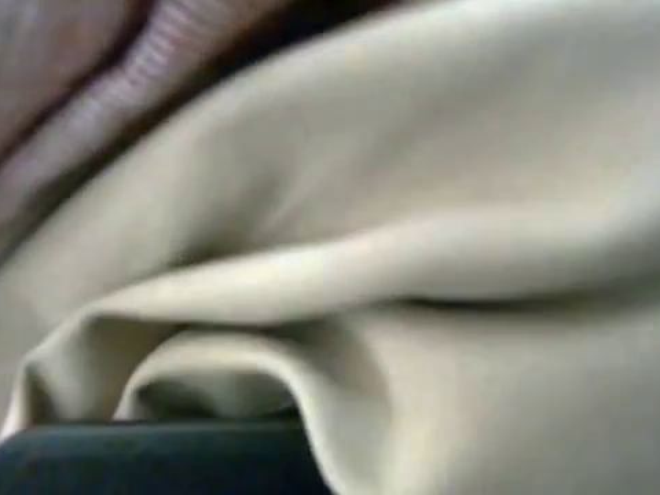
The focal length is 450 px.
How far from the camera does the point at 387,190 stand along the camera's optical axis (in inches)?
2.94

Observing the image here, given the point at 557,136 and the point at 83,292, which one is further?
the point at 83,292

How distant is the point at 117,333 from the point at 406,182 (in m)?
0.060

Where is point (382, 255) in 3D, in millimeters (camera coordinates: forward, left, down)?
(69, -8, 1)

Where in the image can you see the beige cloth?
(316, 371)

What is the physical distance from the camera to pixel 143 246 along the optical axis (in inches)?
3.25

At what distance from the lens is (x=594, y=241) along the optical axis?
0.203 feet

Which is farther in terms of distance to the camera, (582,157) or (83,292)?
(83,292)

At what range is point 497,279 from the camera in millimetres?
66

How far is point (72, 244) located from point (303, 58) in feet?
0.183

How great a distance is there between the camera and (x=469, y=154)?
2.76 inches

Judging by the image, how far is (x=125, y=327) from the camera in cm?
8.5

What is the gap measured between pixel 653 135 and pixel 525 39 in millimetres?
23

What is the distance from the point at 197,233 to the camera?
0.081 meters

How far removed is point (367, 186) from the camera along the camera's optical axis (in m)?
0.075

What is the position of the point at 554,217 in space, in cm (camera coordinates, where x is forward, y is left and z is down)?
(6.4, -3.3, -0.4)
